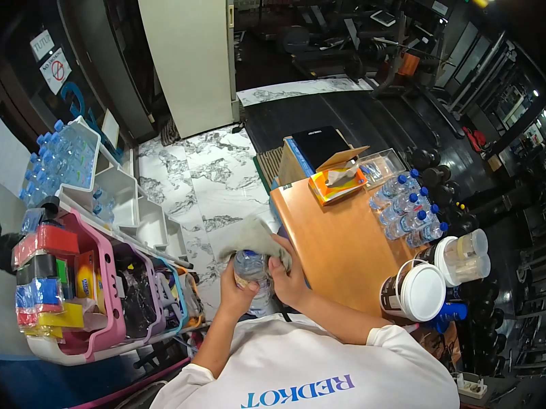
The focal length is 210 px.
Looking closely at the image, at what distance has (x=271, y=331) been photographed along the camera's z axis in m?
0.385

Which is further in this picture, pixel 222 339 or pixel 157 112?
pixel 157 112

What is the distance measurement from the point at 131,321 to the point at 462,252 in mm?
1170

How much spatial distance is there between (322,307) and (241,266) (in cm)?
16.3

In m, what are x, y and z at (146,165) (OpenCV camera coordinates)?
(-1.189, -0.383, 1.685)

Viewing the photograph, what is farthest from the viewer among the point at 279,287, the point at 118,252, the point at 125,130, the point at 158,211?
the point at 125,130

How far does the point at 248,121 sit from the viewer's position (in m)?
1.883

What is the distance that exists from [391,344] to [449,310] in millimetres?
530

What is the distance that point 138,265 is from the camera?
0.652 meters

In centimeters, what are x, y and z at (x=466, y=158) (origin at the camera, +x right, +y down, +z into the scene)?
(289.0, -73.9, 207.8)

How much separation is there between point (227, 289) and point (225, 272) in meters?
0.033

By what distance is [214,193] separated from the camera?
1.643 metres

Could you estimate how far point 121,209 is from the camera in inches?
32.41

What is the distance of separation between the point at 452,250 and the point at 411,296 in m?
0.230

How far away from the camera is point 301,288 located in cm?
33.5

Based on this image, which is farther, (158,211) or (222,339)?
(158,211)

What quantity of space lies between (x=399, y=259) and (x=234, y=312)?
71.8cm

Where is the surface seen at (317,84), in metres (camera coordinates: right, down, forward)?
(0.554, -1.526, 2.304)

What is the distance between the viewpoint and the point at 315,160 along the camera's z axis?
95.1 centimetres

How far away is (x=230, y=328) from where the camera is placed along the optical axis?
344mm

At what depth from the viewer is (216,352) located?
0.325 metres

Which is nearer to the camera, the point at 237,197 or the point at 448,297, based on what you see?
the point at 448,297

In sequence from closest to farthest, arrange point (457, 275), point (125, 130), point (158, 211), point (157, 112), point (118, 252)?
1. point (457, 275)
2. point (118, 252)
3. point (158, 211)
4. point (125, 130)
5. point (157, 112)
